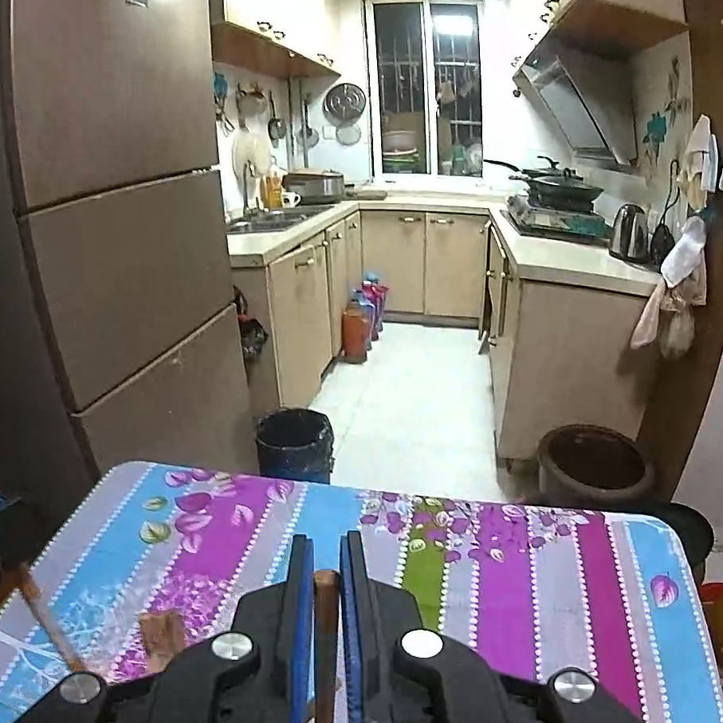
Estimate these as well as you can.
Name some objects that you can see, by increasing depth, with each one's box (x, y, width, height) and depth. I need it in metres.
- range hood: [514, 33, 124, 138], 1.381 m
- electric kettle: [609, 203, 41, 62], 1.405 m
- black trash bin: [537, 424, 117, 86], 1.464 m
- black trash bin: [256, 409, 78, 75], 1.715 m

